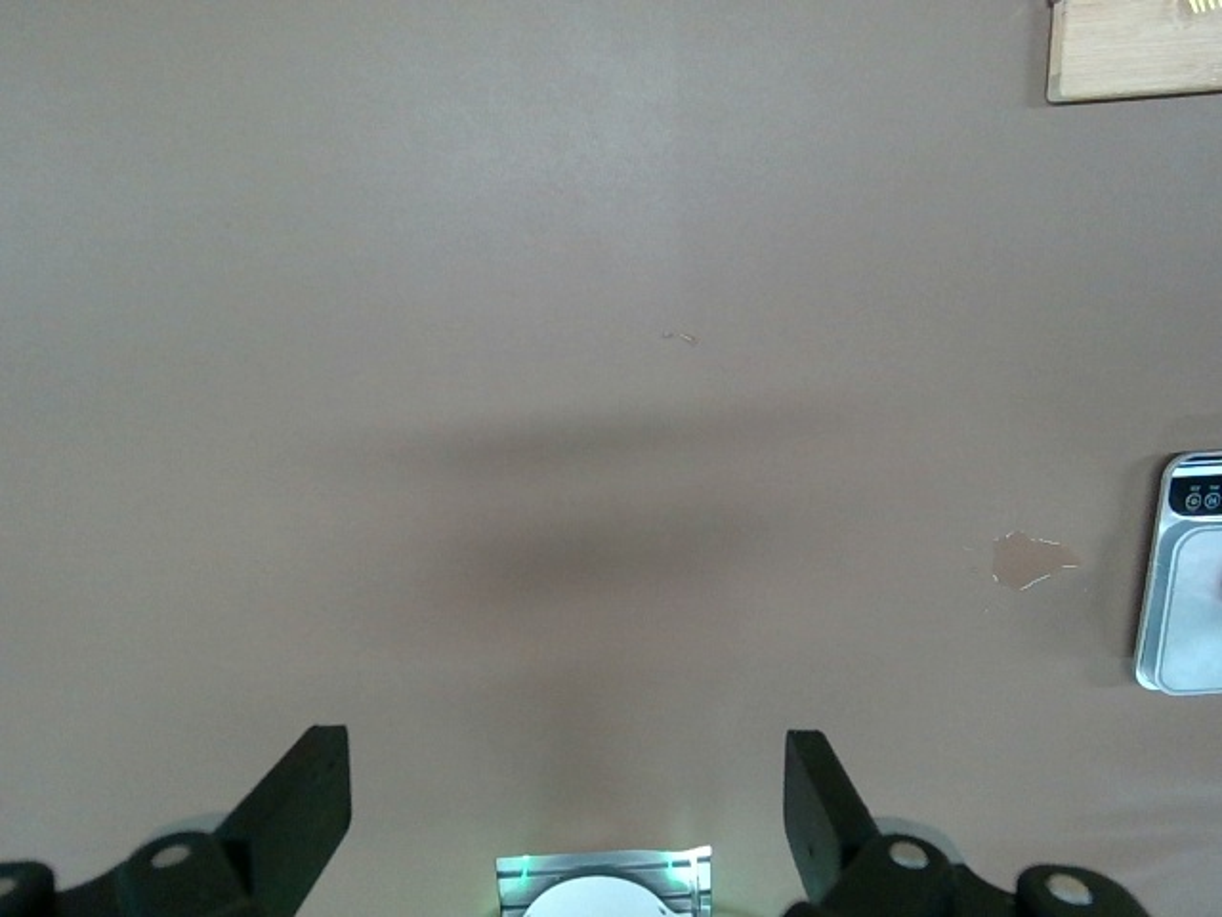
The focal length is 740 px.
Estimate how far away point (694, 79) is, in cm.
49.4
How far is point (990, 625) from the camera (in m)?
0.609
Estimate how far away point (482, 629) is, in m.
0.603
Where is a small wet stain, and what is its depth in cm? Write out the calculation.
Location: (1024, 562)
Opposite edges: (993, 560), (1079, 560)
Size in the image = 1079 - 993 = 86 px
Actual size ≈ 7.1 cm
Distance from the camera = focal length · actual size / size in the image = 740 · 7.1 / 86 = 61.1 cm
